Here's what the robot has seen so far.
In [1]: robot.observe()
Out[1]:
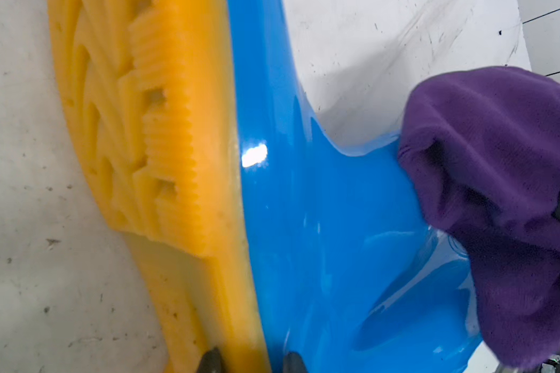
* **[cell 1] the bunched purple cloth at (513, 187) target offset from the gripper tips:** Right: 130 millimetres; up: 3 millimetres; forward: 82 millimetres.
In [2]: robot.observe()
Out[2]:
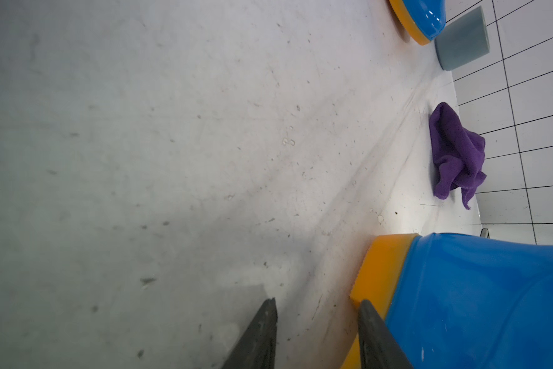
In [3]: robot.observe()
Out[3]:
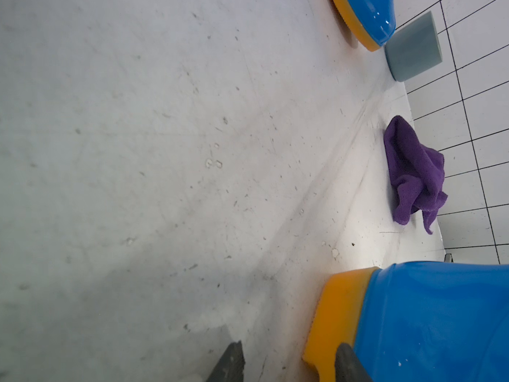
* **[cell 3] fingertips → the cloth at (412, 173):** 288 millimetres.
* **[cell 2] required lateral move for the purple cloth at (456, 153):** Right.
